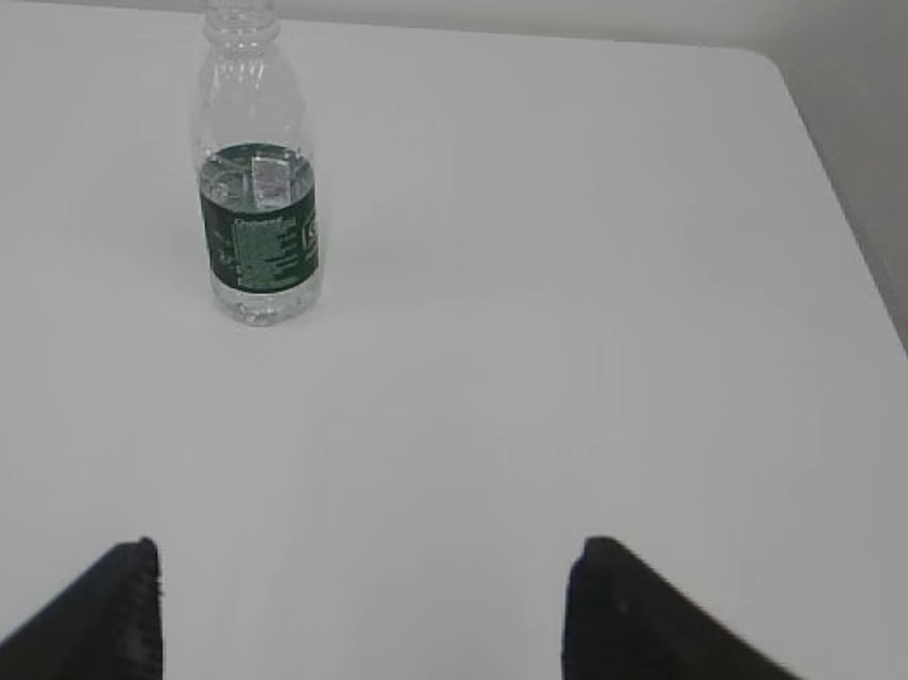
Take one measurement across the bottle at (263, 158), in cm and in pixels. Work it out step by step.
Real span ≈ 5.6 cm
Edges: (197, 167), (311, 153)
Span in the image = √((311 − 197)² + (167 − 153)²) = 115 px
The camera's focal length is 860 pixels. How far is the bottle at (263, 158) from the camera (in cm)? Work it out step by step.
Depth = focal length × real span / span in the image = 860 × 5.6 / 115 = 41.9 cm
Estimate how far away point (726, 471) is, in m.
0.411
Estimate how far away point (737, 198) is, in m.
0.553
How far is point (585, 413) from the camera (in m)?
0.433
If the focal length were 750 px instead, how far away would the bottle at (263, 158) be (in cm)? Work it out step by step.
Depth = focal length × real span / span in the image = 750 × 5.6 / 115 = 36.5 cm
